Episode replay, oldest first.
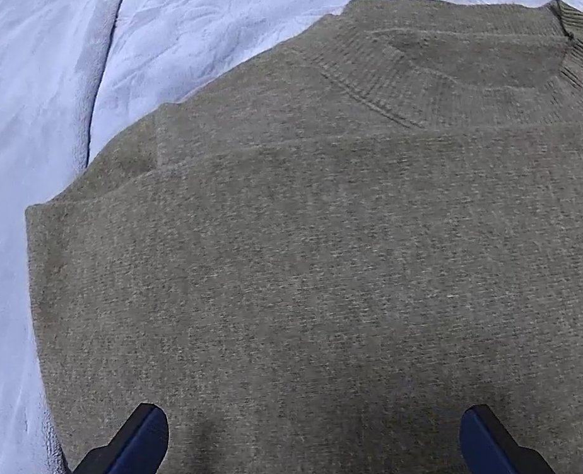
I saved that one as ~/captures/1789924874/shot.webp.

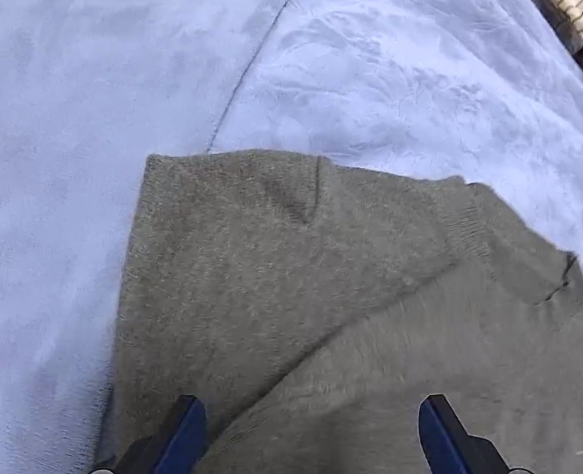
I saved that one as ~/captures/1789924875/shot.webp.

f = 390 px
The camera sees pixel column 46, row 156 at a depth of 16.2 cm.
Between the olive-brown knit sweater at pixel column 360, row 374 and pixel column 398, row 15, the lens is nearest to the olive-brown knit sweater at pixel column 360, row 374.
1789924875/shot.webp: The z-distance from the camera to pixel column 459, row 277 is 21.7 cm.
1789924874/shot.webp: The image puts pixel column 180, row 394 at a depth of 11.7 cm.
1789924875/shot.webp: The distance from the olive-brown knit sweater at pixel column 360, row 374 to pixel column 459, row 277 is 9.0 cm.
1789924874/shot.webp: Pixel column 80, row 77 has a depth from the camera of 23.1 cm.
